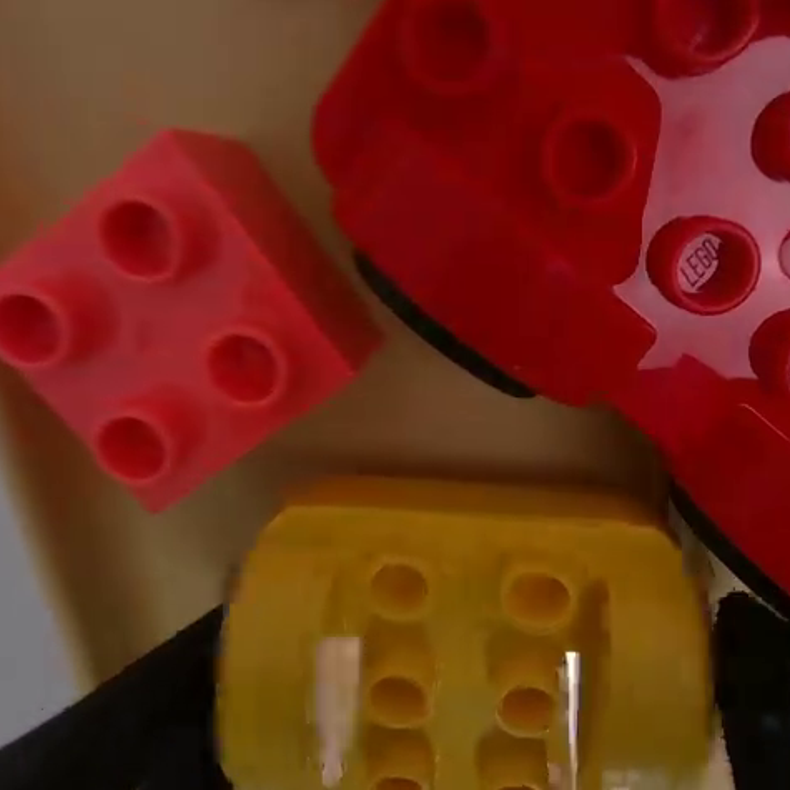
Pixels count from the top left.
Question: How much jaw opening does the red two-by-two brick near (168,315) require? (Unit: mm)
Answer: 37 mm

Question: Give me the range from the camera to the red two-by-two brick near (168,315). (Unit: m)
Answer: 0.071 m

